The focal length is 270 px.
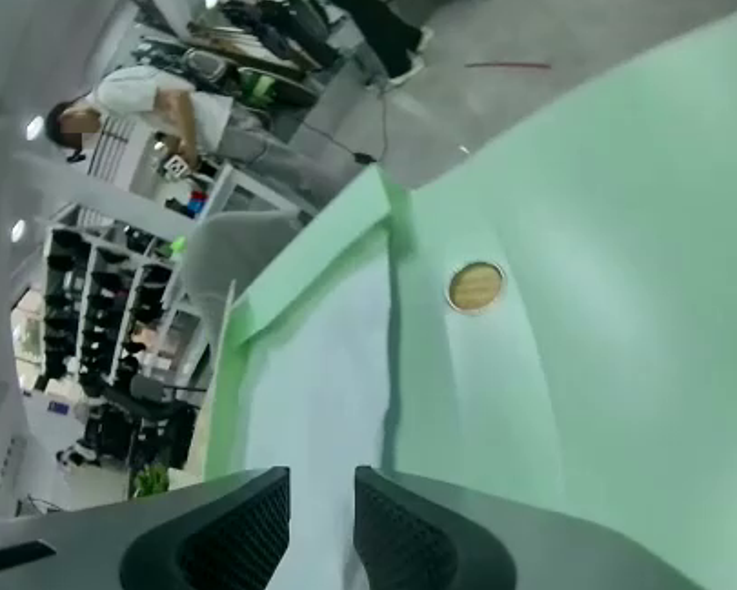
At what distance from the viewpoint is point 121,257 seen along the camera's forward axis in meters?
1.697

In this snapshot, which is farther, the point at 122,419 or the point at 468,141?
the point at 122,419

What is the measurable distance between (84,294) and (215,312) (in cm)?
213.9

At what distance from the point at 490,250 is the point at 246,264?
0.728 m

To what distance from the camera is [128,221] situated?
191.7 cm

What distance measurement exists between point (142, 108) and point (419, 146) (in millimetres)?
1310

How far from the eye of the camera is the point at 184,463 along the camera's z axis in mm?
1370

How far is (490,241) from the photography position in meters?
0.134

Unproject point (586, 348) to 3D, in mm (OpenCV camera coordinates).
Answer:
(83, 18, 91)

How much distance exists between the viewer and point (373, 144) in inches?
70.25

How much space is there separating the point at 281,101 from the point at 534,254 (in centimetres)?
138.4

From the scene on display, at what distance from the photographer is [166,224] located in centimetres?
212.1

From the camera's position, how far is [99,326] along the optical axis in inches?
72.84

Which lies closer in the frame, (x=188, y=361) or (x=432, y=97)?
(x=432, y=97)

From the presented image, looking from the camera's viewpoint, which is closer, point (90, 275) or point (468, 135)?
point (468, 135)

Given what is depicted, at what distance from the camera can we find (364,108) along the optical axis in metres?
2.115

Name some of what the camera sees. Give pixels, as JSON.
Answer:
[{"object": "paper", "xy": [315, 394]}, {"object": "round snap", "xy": [477, 286]}]

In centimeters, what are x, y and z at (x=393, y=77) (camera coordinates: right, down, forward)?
(23.0, -164.1, 185.5)
